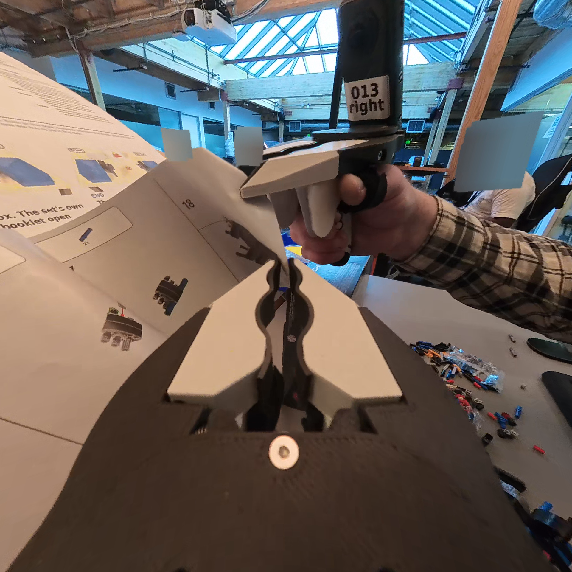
In terms of depth, which comes first from the camera: point (43,34) or the table located at (418,312)? -> The table located at (418,312) is closer.
Which of point (337,215) and the booklet located at (173,247) is the camera farther from? -> Point (337,215) is more distant.
Relative to the camera, is point (102,24) nearer than point (377,86)? Write 1 for yes and 0 for no. -> 0
Compare the depth of point (135,232) and point (440,363). Which is farther? -> Point (440,363) is further away.
Find the depth of point (320,242). Report lengths in cm. -> It's about 22.5 cm away.
The table located at (418,312) and the booklet located at (173,247): distance in cm? -> Approximately 58.6 cm.
Estimate the real-world distance between point (377,86) and point (440,363). Report lengths in cm. -> I'd say 43.9 cm.
